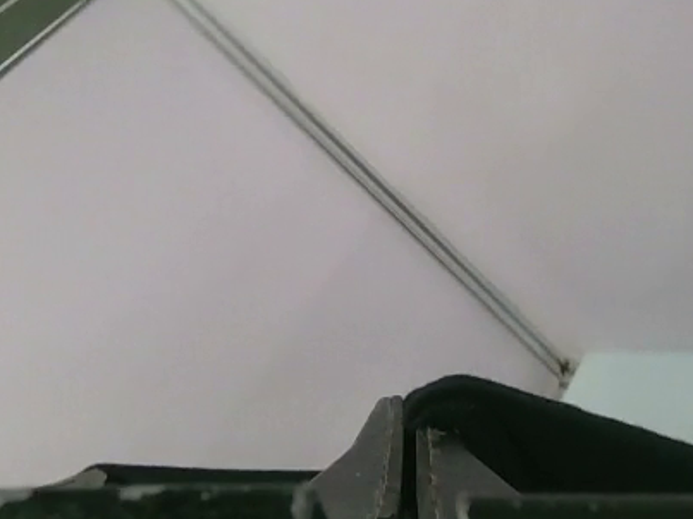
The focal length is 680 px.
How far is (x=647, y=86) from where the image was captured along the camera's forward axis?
0.67m

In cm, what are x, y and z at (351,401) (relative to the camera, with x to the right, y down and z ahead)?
(0.9, 22.1, 104.6)

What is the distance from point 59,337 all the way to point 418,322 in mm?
529

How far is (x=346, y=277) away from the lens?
1.06 meters

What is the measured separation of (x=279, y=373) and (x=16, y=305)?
353 millimetres

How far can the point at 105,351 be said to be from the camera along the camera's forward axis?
0.91 meters

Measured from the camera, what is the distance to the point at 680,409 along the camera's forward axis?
2.779 feet

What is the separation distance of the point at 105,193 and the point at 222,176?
0.16m

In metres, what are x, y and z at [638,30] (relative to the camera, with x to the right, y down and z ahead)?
(0.283, -0.223, 0.632)

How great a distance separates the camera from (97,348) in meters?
0.90

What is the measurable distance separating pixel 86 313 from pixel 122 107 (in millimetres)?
278

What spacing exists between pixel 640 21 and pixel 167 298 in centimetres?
67.3

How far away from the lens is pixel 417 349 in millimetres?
1100

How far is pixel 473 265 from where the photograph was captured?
44.78 inches

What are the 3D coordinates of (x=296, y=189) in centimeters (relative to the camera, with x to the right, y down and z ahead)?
(-7.3, -10.4, 102.9)

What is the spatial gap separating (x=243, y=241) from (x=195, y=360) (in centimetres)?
18.0

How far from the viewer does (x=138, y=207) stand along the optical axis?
0.94 m

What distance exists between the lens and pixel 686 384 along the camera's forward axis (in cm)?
86.6
